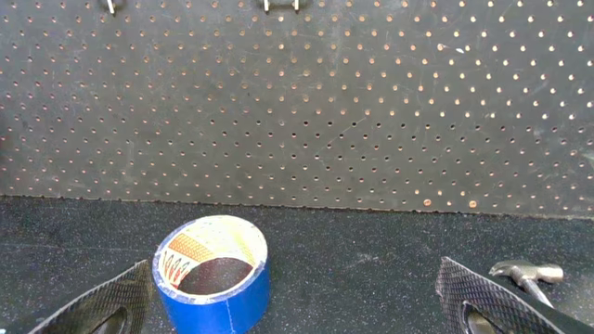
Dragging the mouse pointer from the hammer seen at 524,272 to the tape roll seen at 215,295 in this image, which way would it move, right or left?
left
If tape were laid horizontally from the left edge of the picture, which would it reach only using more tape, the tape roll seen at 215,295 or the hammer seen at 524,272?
the hammer
